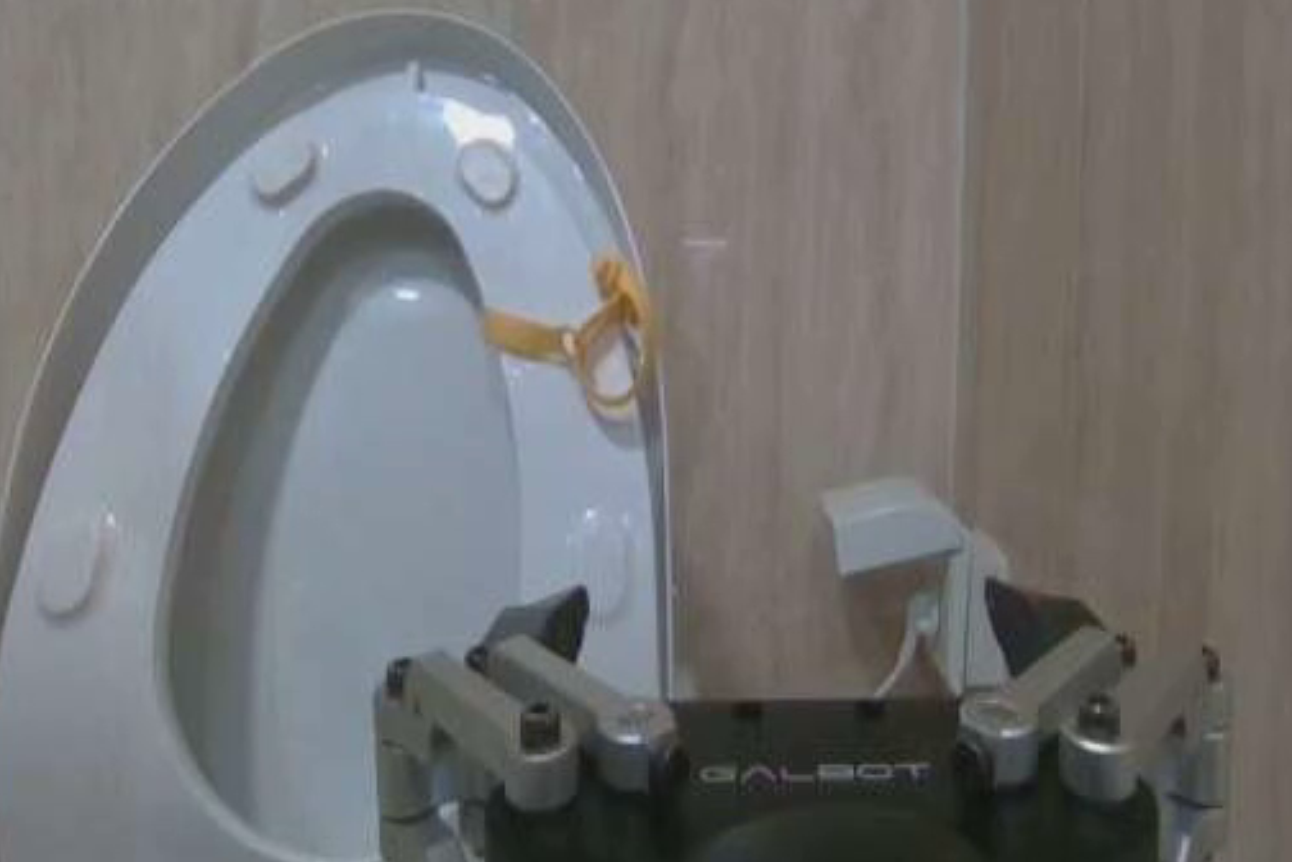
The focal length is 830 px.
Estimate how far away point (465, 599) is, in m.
0.546
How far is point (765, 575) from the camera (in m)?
0.840
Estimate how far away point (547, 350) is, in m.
0.510
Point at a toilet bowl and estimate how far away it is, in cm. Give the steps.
Position in the image: (285, 478)
Opposite edges: (8, 484), (665, 484)
Apparent span = 665 - 8 = 657 px
Physical span ~ 38.6 cm
Depth = focal length * physical span / apparent span = 830 * 38.6 / 657 = 48.8 cm
